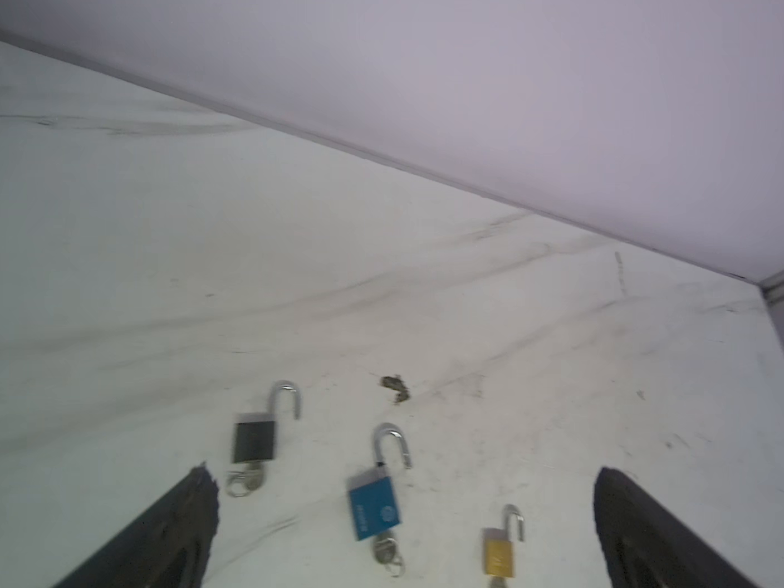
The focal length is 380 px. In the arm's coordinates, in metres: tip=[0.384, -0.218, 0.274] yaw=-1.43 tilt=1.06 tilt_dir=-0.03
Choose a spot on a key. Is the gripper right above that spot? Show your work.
Key: pixel (386, 549)
Going straight down, the gripper lands at: (311, 524)
Gap right in the image ≈ 0.061 m
Gap up in the image ≈ -0.017 m
Image right, in the arm's axes = (cos(yaw), sin(yaw)) = (cos(-1.43), sin(-1.43)) = (0.140, -0.990)
Image up, in the arm's axes = (-sin(yaw), cos(yaw)) = (0.990, 0.140)
Move = gap right × image right + gap up × image up = 0.061 × (0.140, -0.990) + (-0.017) × (0.990, 0.140) = (-0.008, -0.063) m
Goal = tip + move = (0.384, -0.218) + (-0.008, -0.063) = (0.376, -0.281) m
Distance to move = √((-0.008)² + (-0.063)²) = 0.064 m
Lined up (within 0.02 m)? 0.064 ≥ 0.02, so no
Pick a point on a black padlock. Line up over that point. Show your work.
Black padlock: pixel (255, 441)
Going straight down, the gripper lands at: (311, 524)
Gap right in the image ≈ -0.053 m
Gap up in the image ≈ 0.054 m
Image right, in the arm's axes = (cos(yaw), sin(yaw)) = (cos(-1.43), sin(-1.43)) = (0.140, -0.990)
Image up, in the arm's axes = (-sin(yaw), cos(yaw)) = (0.990, 0.140)
Move = gap right × image right + gap up × image up = -0.053 × (0.140, -0.990) + 0.054 × (0.990, 0.140) = (0.046, 0.060) m
Goal = tip + move = (0.384, -0.218) + (0.046, 0.060) = (0.430, -0.158) m
Distance to move = √(0.046² + 0.060²) = 0.076 m
Lined up already (within 0.02 m)? 0.076 ≥ 0.02, so no
